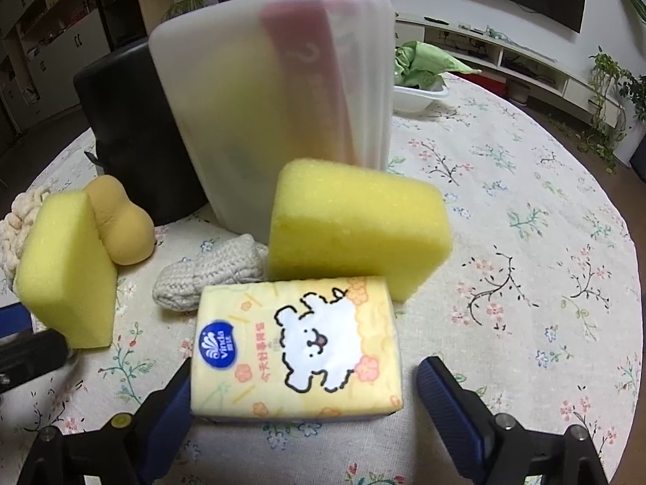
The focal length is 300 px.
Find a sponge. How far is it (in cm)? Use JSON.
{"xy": [340, 219], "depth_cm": 9.0}
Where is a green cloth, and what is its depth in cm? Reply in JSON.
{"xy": [420, 62], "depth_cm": 22.2}
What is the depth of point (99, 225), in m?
0.122
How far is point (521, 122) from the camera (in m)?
0.247
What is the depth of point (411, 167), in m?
0.189
